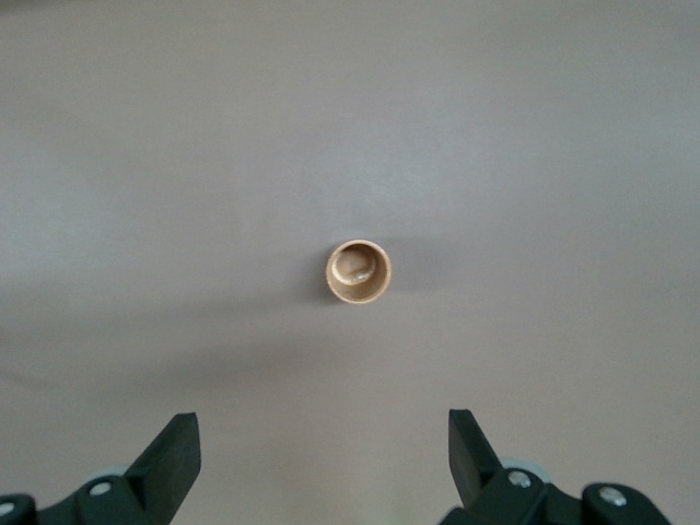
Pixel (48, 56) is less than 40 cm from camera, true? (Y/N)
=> N
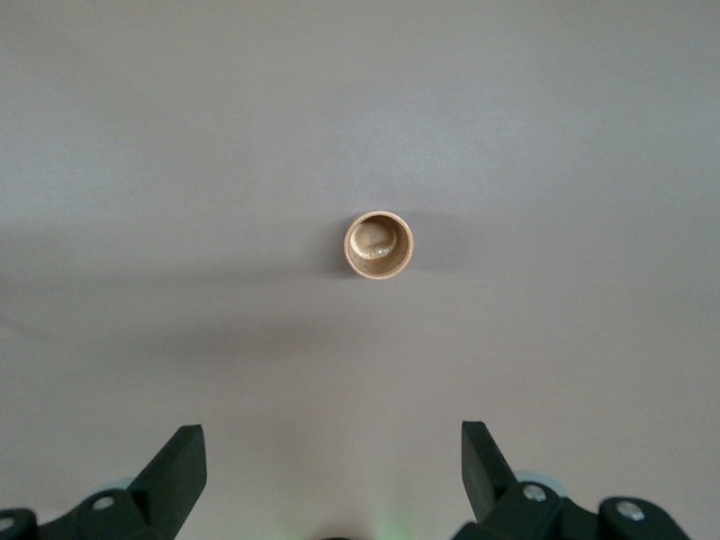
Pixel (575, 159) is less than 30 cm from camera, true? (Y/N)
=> N
